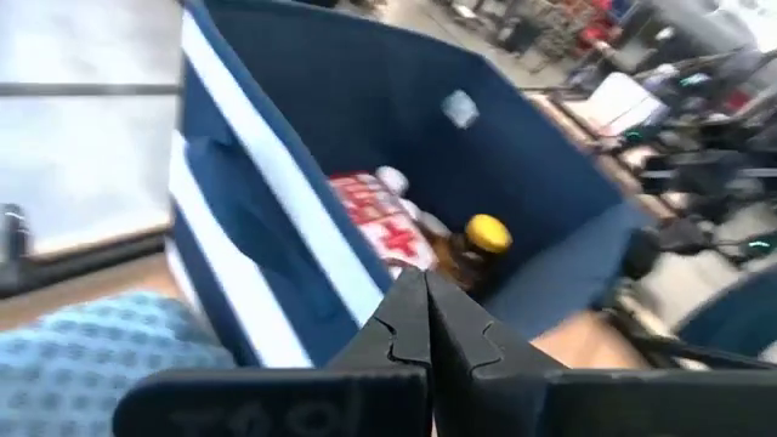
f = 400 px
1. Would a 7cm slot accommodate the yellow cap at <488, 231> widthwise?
Yes
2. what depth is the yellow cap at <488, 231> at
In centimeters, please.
46.7cm.
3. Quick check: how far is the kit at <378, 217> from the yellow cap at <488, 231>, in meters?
Estimated: 0.132m.
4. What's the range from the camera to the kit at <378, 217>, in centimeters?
Looks like 46.3cm.
